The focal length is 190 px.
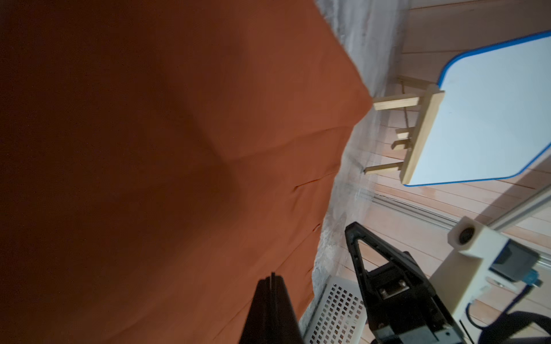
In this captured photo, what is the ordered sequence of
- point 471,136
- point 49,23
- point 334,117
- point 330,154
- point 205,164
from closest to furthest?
1. point 49,23
2. point 205,164
3. point 334,117
4. point 330,154
5. point 471,136

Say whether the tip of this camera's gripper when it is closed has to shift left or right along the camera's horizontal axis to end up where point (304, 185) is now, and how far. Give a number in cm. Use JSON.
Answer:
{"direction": "right", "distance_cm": 2.8}

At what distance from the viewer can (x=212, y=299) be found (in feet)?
0.41

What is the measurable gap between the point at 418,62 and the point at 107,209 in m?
0.56

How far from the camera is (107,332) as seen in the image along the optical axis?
77 millimetres

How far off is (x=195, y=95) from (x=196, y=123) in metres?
0.01

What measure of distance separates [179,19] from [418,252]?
98.5 centimetres

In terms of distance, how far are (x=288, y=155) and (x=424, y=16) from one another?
0.44m

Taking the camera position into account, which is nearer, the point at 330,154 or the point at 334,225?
the point at 330,154

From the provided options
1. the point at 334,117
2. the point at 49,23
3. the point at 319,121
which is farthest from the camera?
the point at 334,117

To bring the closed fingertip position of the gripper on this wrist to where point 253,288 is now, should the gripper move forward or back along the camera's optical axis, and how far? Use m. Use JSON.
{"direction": "forward", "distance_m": 0.064}

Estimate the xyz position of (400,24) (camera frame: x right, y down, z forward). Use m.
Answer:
(0.213, -0.233, 0.316)

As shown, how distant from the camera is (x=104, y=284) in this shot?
71 mm

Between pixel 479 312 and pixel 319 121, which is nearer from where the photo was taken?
pixel 319 121

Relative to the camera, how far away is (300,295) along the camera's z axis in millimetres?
293

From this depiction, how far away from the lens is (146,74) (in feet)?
0.20

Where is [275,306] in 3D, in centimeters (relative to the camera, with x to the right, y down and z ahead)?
(0.2, 4.6, 7.2)

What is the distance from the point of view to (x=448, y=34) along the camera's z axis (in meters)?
0.36

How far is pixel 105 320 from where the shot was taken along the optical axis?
2.96 inches

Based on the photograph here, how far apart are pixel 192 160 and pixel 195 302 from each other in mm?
82

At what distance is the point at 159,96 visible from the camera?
0.07 m

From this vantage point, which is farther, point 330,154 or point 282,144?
point 330,154

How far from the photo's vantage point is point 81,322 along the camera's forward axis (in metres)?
0.07

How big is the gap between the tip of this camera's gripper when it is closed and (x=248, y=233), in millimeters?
40

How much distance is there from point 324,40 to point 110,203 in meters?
0.14

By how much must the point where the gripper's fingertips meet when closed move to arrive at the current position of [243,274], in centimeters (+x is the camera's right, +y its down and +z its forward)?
(-2.0, 1.8, 4.6)

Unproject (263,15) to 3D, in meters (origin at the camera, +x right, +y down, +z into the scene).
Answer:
(-0.003, -0.063, 0.081)
